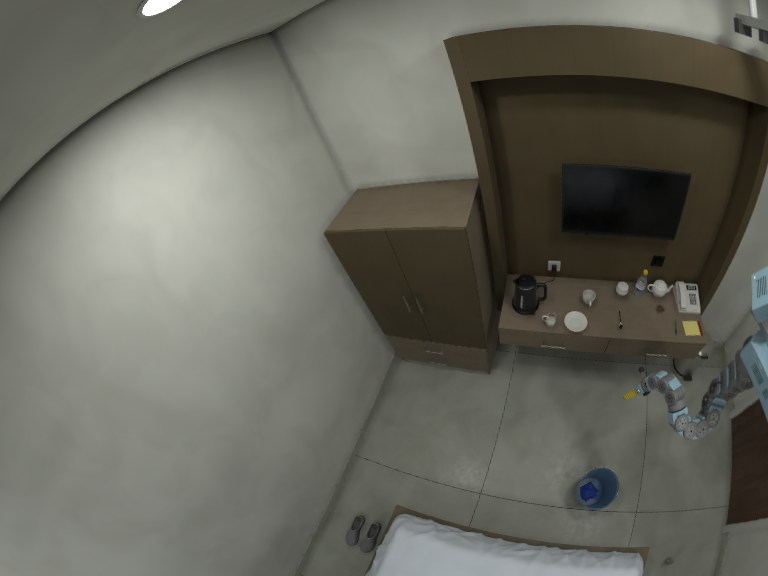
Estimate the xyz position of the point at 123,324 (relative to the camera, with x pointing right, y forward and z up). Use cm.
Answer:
(-96.4, 82.4, -13.5)

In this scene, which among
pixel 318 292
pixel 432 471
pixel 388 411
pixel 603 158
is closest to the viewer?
pixel 603 158

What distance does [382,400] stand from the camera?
99.35 inches

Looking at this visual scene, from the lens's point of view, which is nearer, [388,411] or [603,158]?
[603,158]

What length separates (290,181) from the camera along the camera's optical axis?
5.015 feet

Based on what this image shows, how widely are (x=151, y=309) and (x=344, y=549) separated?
214.1cm

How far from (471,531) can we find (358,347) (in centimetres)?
151.2

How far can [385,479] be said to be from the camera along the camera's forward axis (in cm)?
202.7

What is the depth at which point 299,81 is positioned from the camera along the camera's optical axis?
4.694ft

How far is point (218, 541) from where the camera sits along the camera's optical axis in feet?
3.530

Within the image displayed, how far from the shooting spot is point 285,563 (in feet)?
4.892

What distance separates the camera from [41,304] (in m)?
0.529

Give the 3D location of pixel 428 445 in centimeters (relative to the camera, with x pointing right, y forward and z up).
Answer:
(34.5, 211.5, -122.1)

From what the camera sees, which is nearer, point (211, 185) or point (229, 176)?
point (211, 185)

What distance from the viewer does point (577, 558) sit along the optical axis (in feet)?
2.936

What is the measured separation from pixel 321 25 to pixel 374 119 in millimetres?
623

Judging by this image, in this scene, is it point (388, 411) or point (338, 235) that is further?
point (388, 411)

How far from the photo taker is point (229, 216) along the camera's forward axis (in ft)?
4.022

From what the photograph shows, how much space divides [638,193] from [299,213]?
1826 millimetres

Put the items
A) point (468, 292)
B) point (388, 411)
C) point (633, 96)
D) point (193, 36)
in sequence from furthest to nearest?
point (388, 411)
point (468, 292)
point (633, 96)
point (193, 36)

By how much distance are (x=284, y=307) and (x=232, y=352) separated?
0.392m

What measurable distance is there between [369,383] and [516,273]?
4.689 feet

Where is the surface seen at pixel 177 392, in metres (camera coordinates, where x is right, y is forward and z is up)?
(-0.874, 1.022, -0.442)
